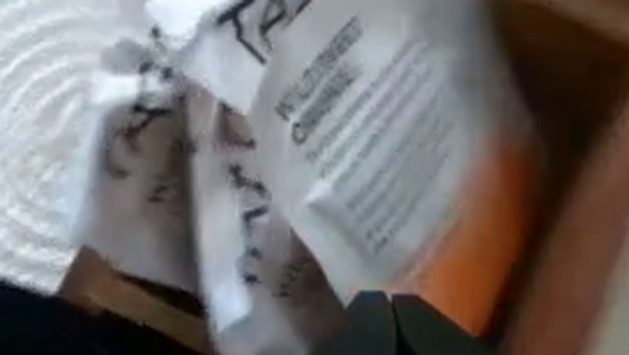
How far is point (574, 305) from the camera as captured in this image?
0.393 feet

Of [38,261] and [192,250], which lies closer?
[192,250]

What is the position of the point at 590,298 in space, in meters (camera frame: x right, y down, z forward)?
(0.045, 0.020, 0.120)

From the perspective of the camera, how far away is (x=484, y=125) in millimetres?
133

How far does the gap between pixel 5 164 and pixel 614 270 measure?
0.443ft

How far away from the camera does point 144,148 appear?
0.338ft

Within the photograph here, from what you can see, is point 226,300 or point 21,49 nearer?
point 226,300

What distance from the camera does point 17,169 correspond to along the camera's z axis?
17.7cm

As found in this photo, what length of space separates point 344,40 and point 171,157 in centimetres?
3.1

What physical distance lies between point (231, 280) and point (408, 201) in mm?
33

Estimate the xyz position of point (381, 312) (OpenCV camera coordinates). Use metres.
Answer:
(0.009, 0.018, 0.097)

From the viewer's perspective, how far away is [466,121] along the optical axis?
0.129 m

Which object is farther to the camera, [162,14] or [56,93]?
[56,93]

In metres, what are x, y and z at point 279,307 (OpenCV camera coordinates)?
(-0.005, 0.018, 0.104)

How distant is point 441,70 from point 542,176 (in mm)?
39

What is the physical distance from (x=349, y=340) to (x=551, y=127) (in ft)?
0.289

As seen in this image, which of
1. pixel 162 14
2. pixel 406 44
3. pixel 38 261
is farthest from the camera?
pixel 38 261

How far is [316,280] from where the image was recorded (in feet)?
0.356

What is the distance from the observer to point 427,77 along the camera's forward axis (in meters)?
0.123

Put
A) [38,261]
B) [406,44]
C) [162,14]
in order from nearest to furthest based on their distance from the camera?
[162,14] → [406,44] → [38,261]

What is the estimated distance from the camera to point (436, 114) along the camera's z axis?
124 millimetres

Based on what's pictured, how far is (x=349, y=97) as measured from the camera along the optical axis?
0.366ft
